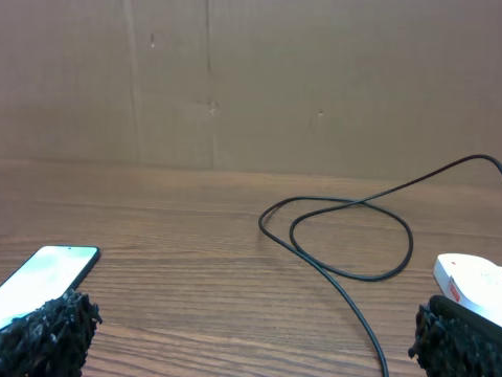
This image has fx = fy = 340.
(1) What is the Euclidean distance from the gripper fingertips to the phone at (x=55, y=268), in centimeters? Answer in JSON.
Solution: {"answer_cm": 36.4}
